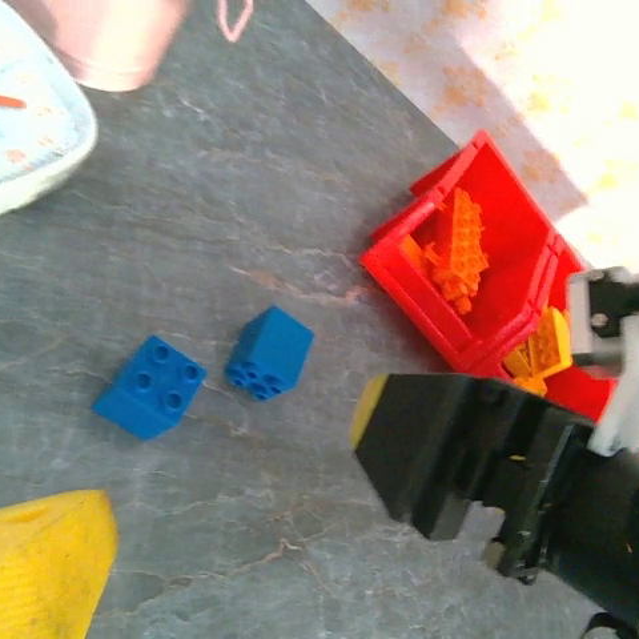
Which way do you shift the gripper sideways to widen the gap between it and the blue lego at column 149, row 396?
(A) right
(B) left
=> (A)
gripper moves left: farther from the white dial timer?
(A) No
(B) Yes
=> (A)
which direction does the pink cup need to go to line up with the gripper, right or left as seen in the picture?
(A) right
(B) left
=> (A)
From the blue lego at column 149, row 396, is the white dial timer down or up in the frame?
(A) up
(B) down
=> (A)
